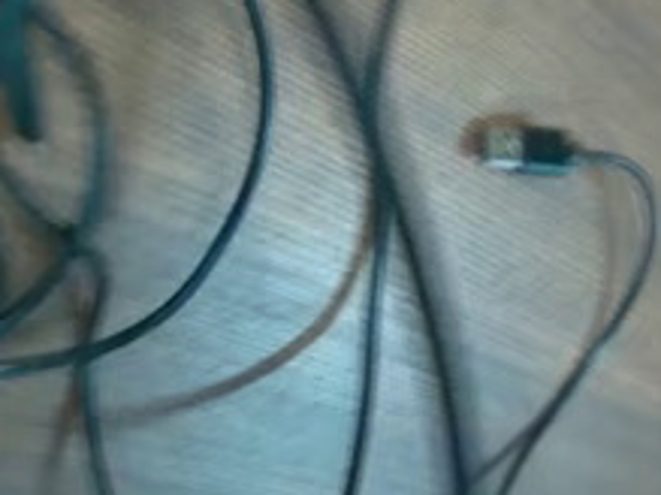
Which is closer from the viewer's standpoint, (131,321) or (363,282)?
(131,321)

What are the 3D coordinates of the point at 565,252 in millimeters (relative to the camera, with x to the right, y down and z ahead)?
(80, 2, 340)

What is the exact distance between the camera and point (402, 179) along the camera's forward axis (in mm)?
288

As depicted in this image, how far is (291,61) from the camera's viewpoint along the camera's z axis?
0.255 metres

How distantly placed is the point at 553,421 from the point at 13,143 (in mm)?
225

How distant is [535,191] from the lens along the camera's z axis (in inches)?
12.71

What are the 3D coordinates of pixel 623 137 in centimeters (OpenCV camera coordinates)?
(9.9, -3.7, 34.3)

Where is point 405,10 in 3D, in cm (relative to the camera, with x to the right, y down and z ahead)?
(2.0, -6.5, 27.4)

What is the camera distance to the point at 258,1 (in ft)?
0.802

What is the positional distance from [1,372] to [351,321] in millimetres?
105

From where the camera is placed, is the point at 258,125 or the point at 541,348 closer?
the point at 258,125

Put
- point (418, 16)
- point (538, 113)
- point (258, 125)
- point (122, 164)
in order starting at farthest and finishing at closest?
point (538, 113) > point (418, 16) > point (258, 125) > point (122, 164)

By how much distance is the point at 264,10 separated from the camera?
0.247 metres

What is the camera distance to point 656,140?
1.162 ft

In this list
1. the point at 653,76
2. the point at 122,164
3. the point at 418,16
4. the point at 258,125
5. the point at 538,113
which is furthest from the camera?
the point at 653,76

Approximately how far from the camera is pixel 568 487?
1.232ft

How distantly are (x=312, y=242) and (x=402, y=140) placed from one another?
40mm

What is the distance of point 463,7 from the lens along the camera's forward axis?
0.939 feet

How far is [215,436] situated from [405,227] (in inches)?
3.26

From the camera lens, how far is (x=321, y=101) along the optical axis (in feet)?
0.866

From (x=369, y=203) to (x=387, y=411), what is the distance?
0.226ft

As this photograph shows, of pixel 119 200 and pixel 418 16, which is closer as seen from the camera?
pixel 119 200

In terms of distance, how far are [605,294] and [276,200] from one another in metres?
0.151
